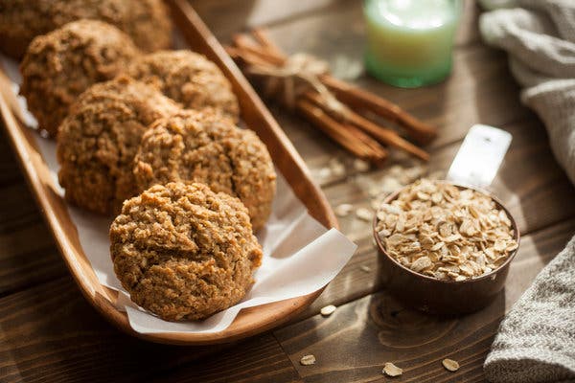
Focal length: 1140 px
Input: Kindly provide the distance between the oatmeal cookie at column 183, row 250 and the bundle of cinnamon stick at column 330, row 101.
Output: approx. 175 millimeters
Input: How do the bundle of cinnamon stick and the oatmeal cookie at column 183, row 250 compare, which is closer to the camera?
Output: the oatmeal cookie
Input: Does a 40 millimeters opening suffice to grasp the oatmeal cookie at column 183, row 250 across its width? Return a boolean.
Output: false
